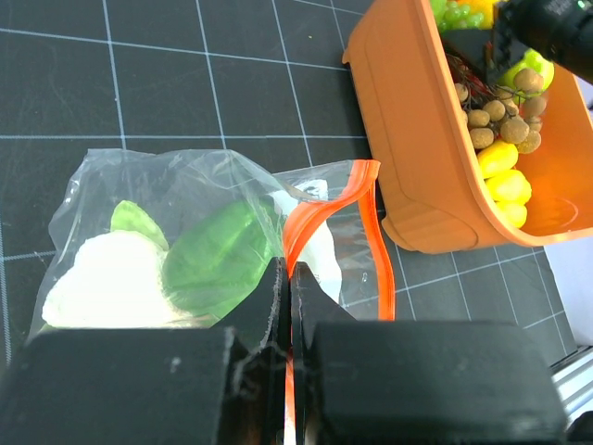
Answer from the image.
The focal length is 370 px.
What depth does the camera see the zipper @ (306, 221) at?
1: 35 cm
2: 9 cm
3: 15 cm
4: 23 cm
3
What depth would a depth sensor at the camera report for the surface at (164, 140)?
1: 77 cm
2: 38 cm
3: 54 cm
2
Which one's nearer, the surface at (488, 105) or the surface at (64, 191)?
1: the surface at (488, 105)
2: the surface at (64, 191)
2
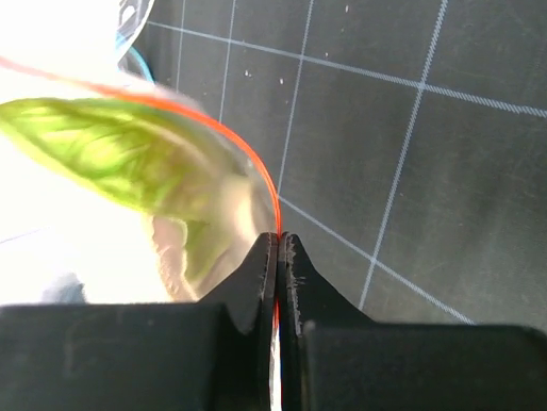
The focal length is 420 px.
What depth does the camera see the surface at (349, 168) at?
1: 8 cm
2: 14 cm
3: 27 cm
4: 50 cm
3
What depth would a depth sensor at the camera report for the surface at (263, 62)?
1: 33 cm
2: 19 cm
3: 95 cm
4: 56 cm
1
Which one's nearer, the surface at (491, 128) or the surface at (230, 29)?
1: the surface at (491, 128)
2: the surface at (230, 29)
1
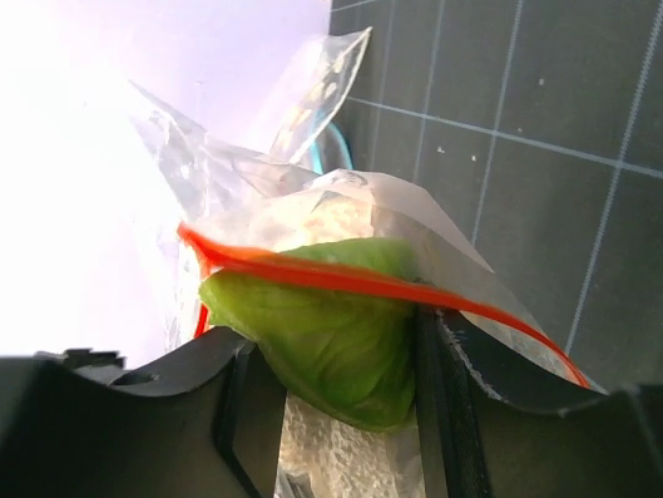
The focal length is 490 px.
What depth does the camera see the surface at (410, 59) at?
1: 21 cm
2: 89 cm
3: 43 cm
3
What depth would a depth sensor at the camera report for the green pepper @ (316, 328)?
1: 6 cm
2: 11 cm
2
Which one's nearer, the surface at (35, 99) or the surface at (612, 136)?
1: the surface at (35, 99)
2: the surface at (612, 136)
2
